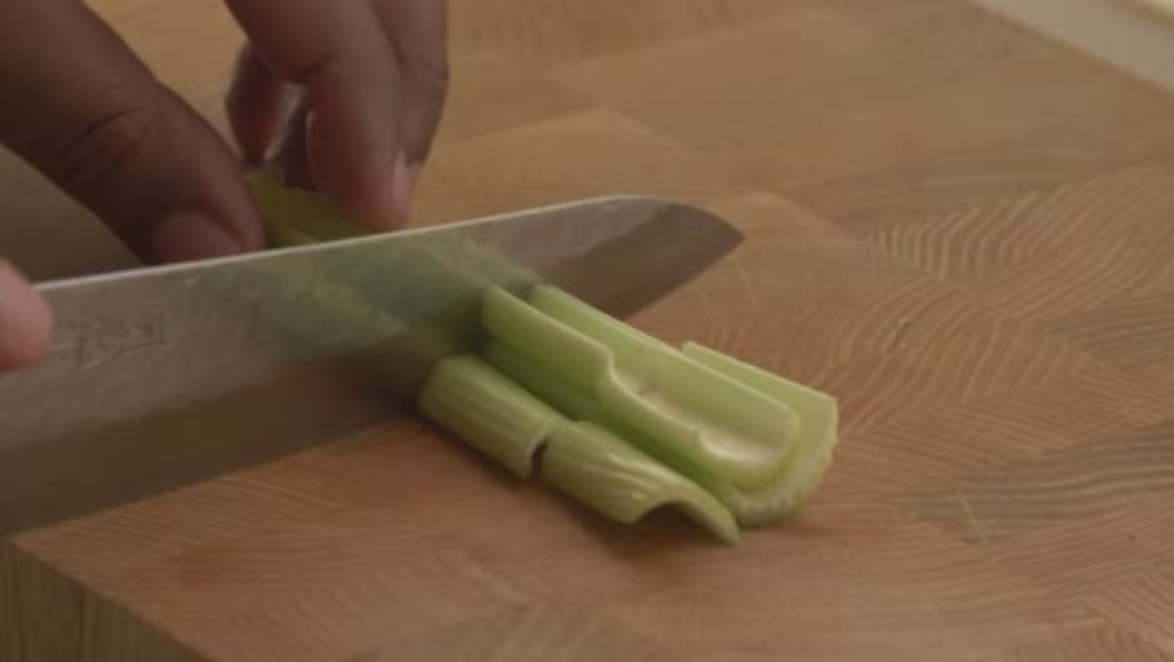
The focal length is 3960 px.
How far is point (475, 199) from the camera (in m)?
0.732
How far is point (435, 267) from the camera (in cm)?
65.8
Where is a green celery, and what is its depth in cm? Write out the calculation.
Location: (681, 397)
Edges: (530, 297), (783, 465)
Span in the image = sqrt((783 - 530)^2 + (465 - 297)^2) = 304 px
Physical span ≈ 5.0 cm
Depth = focal length * physical span / span in the image = 3960 * 5.0 / 304 = 65.1 cm
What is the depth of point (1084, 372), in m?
0.686
